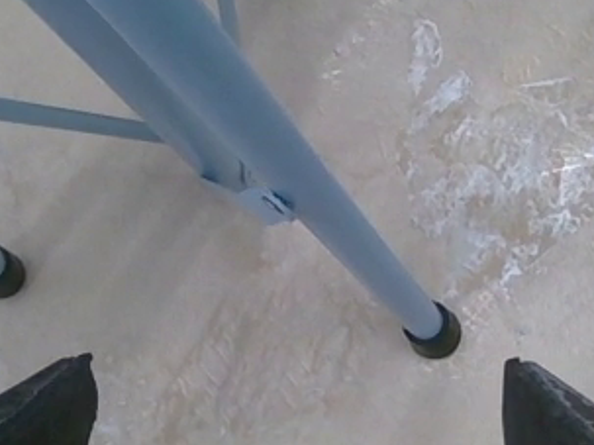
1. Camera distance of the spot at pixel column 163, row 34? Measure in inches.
About 5.1 inches from the camera.
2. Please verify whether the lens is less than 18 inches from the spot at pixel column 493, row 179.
Yes
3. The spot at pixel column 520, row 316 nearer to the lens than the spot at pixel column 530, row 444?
No
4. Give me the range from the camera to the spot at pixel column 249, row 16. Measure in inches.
Close to 14.4 inches.
